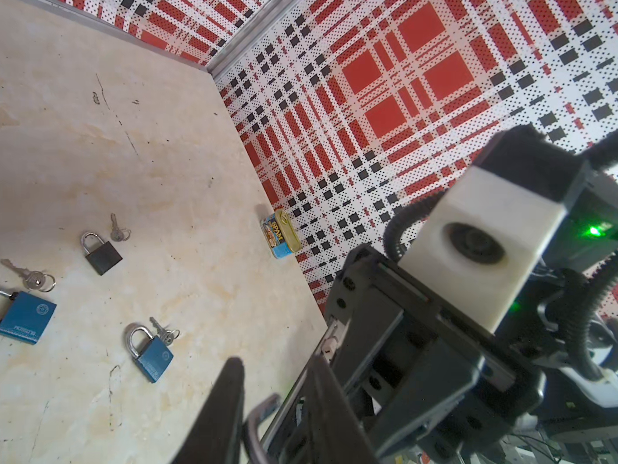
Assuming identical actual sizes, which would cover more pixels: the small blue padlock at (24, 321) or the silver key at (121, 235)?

The small blue padlock

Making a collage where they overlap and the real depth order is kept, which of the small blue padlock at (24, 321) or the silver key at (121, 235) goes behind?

The silver key

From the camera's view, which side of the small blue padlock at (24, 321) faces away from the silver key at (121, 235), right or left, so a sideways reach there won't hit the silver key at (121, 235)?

Left

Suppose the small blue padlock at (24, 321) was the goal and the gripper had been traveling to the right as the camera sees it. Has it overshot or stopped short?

Overshot

